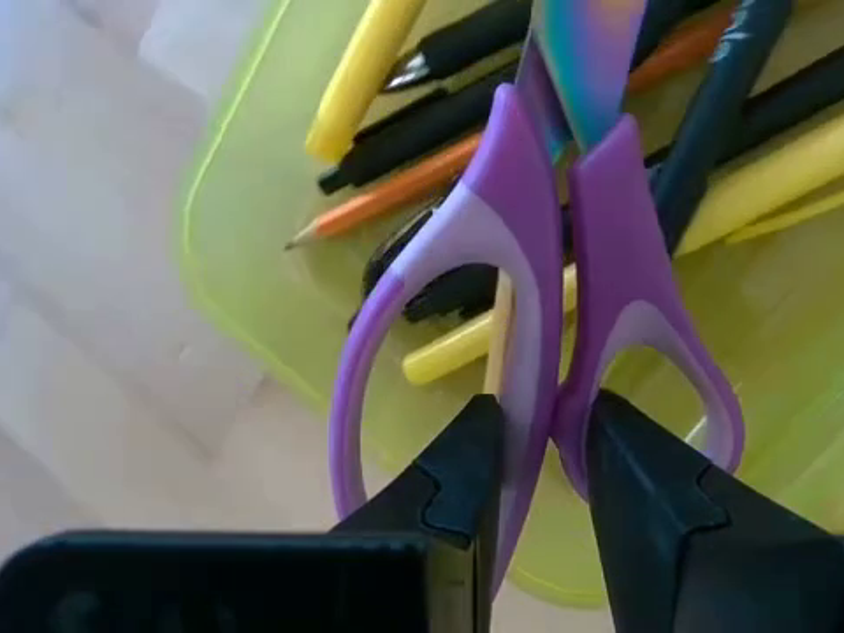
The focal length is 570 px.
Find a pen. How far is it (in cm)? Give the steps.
Pixel: (380, 34)
Opposite edges: (339, 63), (380, 84)
Size in the image = sqrt((380 - 339)^2 + (84 - 63)^2) = 46 px
Actual size ≈ 1.1 cm
Distance = focal length * actual size / size in the image = 570 * 1.1 / 46 = 13.6 cm
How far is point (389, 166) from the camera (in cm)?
14.8
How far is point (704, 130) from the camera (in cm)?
11.7
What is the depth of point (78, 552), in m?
0.036
